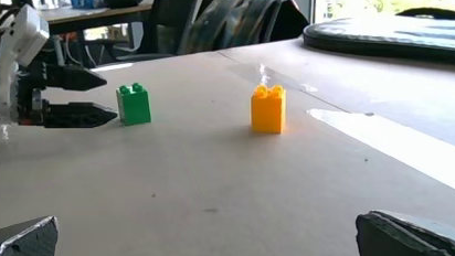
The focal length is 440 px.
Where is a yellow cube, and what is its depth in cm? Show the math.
Position in the image: (267, 99)
Edges: (268, 88), (268, 132)
Size in the image = 132 - 88 = 44 px
Actual size ~ 4.3 cm
Distance = focal length * actual size / size in the image = 440 * 4.3 / 44 = 43.0 cm
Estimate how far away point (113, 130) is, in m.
0.484
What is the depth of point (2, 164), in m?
0.428
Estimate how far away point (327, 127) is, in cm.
42.1
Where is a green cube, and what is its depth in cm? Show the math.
Position in the image: (135, 113)
Edges: (131, 87), (136, 124)
Size in the image = sqrt((136 - 131)**2 + (124 - 87)**2) = 37 px
Actual size ~ 4.2 cm
Distance = focal length * actual size / size in the image = 440 * 4.2 / 37 = 49.9 cm
